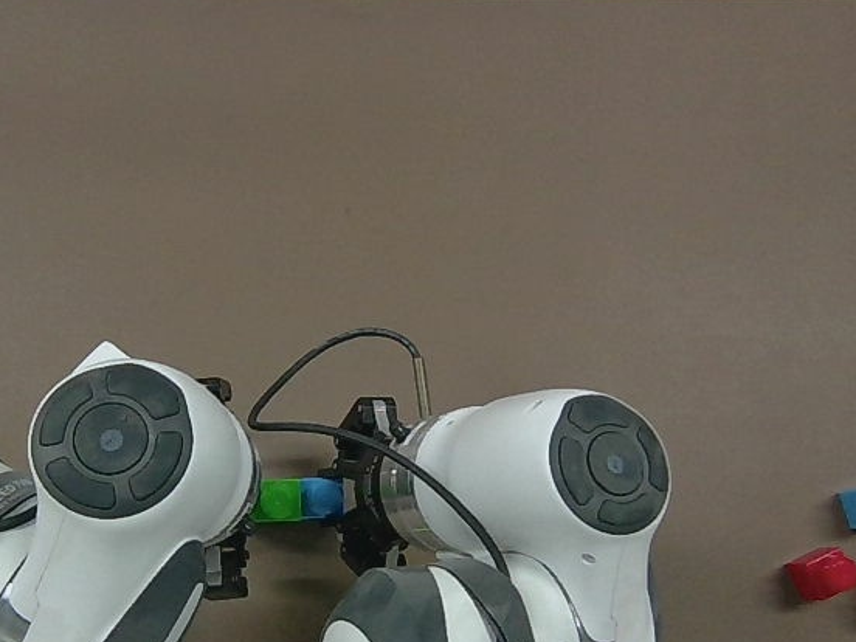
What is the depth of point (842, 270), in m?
0.875
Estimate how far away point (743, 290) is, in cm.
87.5
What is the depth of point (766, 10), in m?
0.893
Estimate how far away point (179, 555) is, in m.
0.494
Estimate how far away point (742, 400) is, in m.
0.860
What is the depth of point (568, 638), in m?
0.527
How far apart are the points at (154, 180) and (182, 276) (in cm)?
8.5
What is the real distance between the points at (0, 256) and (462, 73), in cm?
41.4
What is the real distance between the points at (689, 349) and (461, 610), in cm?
45.2
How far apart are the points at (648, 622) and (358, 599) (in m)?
0.154
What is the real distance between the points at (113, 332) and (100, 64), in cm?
22.9
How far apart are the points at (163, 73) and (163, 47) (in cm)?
2.3
